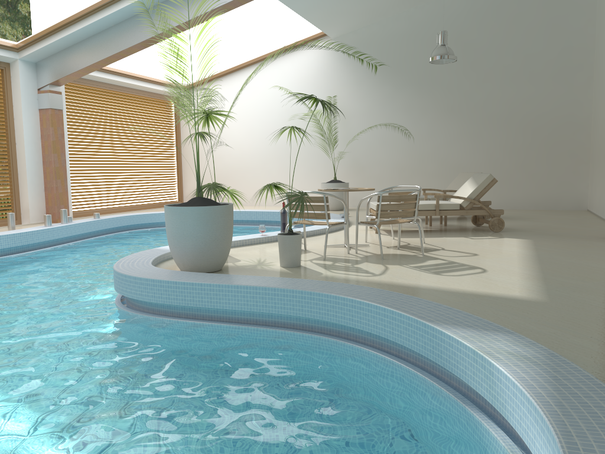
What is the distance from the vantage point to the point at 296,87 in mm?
13330

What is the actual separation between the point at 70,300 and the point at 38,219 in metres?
5.87

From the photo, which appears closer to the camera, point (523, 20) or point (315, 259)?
point (315, 259)

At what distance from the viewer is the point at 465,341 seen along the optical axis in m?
2.67

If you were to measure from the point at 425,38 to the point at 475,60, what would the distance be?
126cm

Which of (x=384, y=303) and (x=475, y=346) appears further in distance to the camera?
(x=384, y=303)

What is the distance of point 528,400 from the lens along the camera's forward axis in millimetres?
2035

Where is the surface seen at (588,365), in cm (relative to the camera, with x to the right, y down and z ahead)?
(138, 67, 254)

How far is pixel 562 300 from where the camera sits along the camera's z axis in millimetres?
3784

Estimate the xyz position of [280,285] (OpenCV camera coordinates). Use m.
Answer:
(-0.17, 0.45, 4.05)

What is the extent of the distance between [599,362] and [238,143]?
40.4 feet

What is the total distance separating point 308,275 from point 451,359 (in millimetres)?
2171

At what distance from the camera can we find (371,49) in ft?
41.1

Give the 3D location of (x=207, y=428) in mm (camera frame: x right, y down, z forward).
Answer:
(-456, 963, 2501)

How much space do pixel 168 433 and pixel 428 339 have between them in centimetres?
149

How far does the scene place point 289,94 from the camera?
13.4m

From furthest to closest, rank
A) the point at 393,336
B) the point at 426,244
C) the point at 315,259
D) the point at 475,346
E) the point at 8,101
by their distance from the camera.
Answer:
the point at 8,101, the point at 426,244, the point at 315,259, the point at 393,336, the point at 475,346

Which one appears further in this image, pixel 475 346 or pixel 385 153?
pixel 385 153

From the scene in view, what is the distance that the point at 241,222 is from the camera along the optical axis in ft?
38.4

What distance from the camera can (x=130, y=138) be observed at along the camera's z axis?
518 inches

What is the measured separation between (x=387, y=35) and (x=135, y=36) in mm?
6029

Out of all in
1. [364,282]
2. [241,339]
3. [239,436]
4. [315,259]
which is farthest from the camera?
[315,259]

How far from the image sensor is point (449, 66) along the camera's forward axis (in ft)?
39.1
